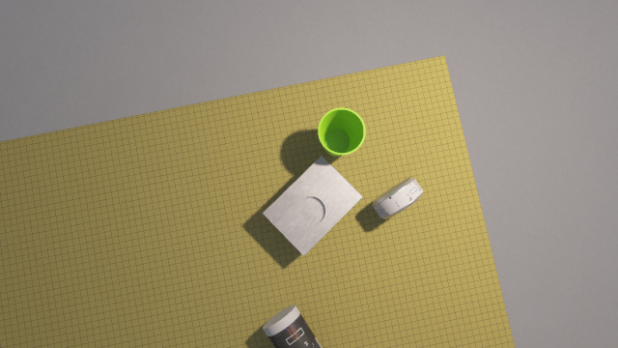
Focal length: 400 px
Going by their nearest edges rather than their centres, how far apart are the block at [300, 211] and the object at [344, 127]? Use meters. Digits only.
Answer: 0.01
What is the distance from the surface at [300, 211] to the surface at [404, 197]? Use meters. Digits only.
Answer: 0.17
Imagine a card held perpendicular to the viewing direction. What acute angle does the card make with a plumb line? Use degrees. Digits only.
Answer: 85
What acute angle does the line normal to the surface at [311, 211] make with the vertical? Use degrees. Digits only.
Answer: 0
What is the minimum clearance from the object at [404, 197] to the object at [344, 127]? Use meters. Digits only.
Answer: 0.09
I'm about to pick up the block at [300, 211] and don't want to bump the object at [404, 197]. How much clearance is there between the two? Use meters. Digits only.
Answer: 0.02
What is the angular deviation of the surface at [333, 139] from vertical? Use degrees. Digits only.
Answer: 90
